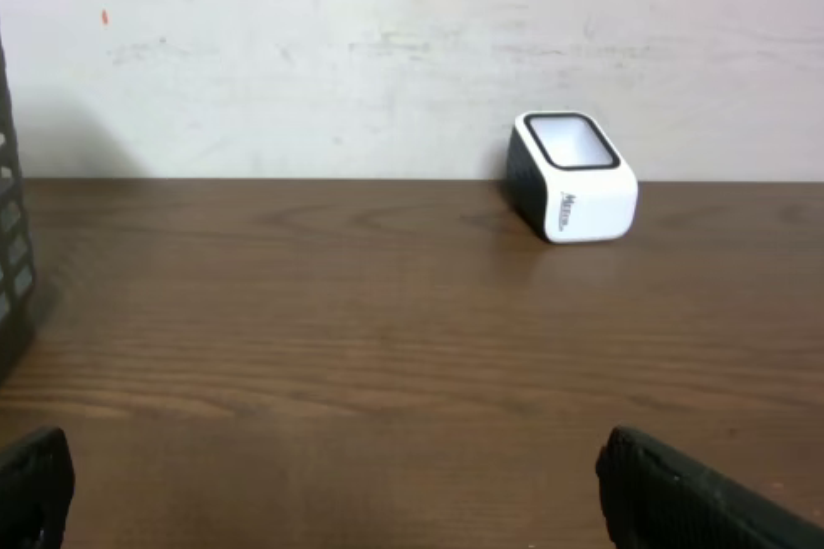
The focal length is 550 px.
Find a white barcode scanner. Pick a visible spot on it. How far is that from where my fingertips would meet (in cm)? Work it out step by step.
Where the fingertips would meet: at (325, 459), depth ≈ 9.5 cm
White barcode scanner: at (571, 180), depth ≈ 47.4 cm
Forward = object depth - fingertip depth = 47.4 - 9.5 = 37.9 cm
Right of the fingertips ≈ 21.1 cm
Down from the fingertips ≈ -10.9 cm
Straight-line distance = sqrt(forward^2 + right^2 + down^2) = sqrt(37.9^2 + 21.1^2 + (-10.9)^2) = 44.7 cm
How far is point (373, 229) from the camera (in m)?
0.52
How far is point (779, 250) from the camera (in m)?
0.49
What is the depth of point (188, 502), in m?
0.27
